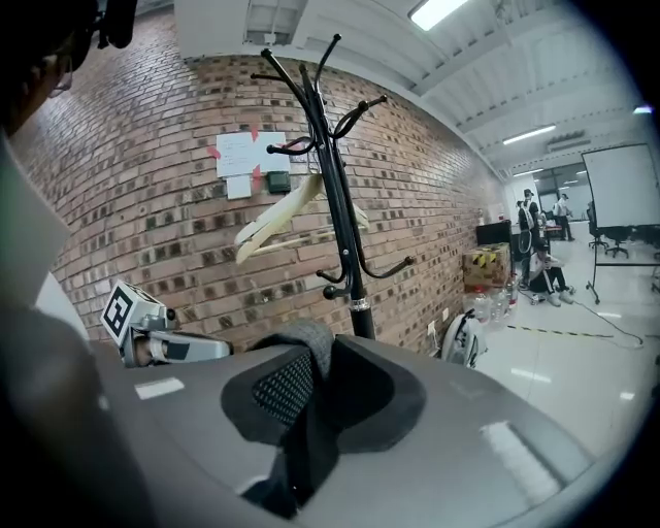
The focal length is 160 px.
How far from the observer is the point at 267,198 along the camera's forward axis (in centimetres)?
55.8

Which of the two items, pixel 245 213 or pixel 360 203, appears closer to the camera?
pixel 245 213

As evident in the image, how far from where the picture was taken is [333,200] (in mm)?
323

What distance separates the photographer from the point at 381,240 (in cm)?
79.1

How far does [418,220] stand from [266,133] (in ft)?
3.238

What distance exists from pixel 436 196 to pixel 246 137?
4.369 ft

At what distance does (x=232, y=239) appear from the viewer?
50.6 centimetres

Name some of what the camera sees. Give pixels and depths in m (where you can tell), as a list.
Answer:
- dark strap [303, 341]
- rack [335, 175]: 0.314 m

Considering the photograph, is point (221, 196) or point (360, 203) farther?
point (360, 203)

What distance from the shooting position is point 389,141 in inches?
33.84

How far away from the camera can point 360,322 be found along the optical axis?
33.7 centimetres

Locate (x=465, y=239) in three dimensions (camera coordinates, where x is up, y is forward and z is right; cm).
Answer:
(22.8, 131.0, 138.2)

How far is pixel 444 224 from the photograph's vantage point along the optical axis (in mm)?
1109

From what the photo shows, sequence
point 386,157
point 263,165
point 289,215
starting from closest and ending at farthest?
point 289,215 < point 263,165 < point 386,157

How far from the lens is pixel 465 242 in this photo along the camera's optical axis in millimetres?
1310

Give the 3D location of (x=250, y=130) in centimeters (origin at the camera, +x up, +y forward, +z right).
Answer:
(57.1, 51.4, -35.1)

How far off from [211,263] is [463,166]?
2665 millimetres

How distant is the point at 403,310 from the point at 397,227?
1.632 feet
